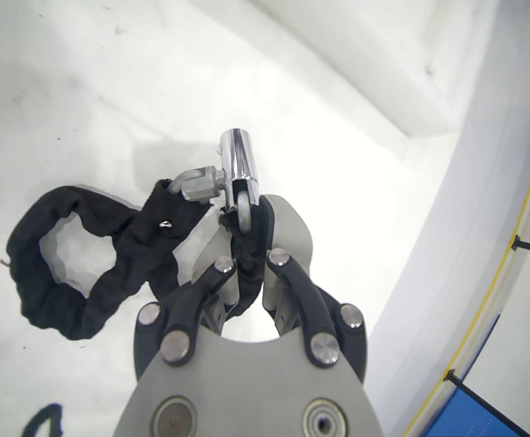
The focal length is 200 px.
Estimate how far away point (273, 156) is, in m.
0.17
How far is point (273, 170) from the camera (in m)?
0.17
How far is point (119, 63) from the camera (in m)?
0.13
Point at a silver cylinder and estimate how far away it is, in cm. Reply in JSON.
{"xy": [234, 145], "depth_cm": 10.4}
